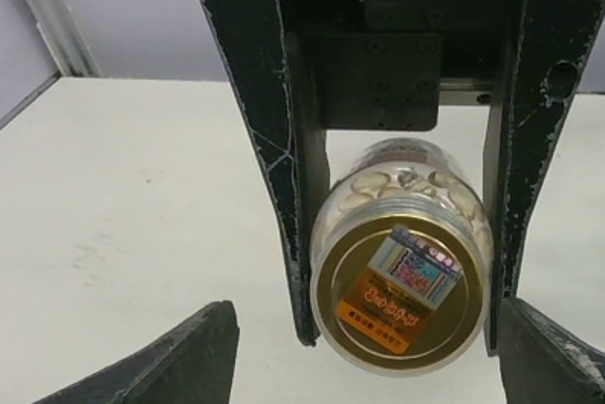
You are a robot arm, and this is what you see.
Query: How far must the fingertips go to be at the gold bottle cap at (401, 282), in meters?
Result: 0.025
